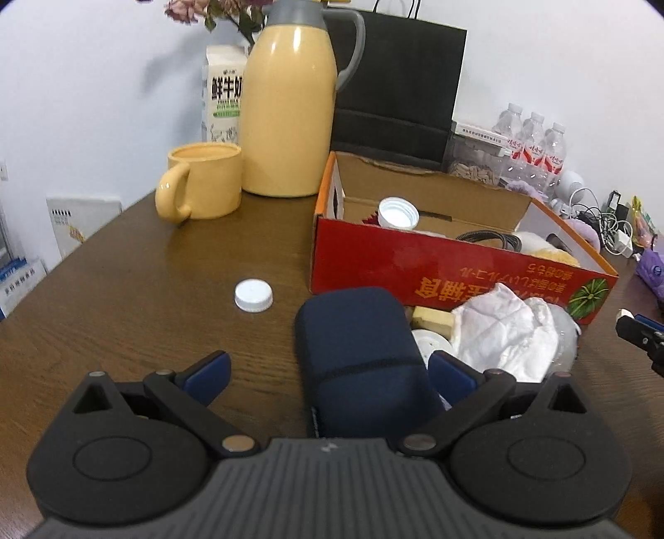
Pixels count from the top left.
Please state which is smaller in reality, the white bottle cap at [252, 294] or the yellow mug.
Answer: the white bottle cap
What should the robot do to move the milk carton at [227, 60] to where the white bottle cap at [252, 294] is? Give the distances along the camera's left/right, up/down and forward/back.
Answer: right by 110 millimeters, then down by 368 millimeters, then back by 166 millimeters
Tell me if the white bottle cap at [252, 294] is up or down from the yellow mug in this photo.
Answer: down
Is it left or right that the yellow mug needs to move in order to be horizontally centred in the image?
Answer: right
